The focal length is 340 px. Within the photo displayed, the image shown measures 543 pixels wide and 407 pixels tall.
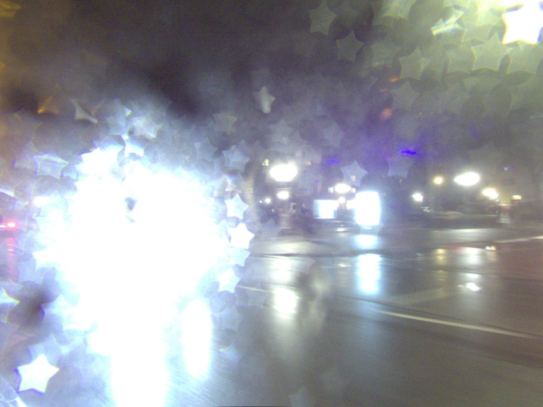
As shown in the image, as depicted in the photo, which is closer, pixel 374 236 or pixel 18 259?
pixel 18 259

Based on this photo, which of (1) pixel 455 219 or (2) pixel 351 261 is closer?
(2) pixel 351 261

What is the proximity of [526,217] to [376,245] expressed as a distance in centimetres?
2030

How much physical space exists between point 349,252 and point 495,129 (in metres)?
46.9

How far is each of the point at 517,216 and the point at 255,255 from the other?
19523 millimetres

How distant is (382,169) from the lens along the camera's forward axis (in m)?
70.0

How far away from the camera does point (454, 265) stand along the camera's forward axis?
9542 millimetres

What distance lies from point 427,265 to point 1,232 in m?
27.6

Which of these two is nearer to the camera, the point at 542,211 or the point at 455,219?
the point at 455,219

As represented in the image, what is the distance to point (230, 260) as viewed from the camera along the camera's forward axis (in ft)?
47.1

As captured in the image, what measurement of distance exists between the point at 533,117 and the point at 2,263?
51.1 meters

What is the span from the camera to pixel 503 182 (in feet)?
225

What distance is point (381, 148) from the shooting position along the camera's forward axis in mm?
60801

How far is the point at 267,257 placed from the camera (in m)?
12.3

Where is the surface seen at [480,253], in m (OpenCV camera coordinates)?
(7.40, 1.73, 12.46)

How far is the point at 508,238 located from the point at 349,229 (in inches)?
360

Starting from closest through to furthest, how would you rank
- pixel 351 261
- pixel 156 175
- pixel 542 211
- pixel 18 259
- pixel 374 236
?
pixel 351 261
pixel 18 259
pixel 374 236
pixel 542 211
pixel 156 175

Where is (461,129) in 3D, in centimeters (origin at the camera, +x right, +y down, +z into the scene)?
(3289, -1257, 6054)

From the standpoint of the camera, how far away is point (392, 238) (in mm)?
17426

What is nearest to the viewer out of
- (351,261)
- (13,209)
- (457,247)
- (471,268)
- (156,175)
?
(471,268)

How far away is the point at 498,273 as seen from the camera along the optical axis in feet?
26.4

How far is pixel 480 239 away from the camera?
16731mm

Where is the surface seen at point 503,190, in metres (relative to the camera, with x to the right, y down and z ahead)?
(44.97, -2.44, 68.19)
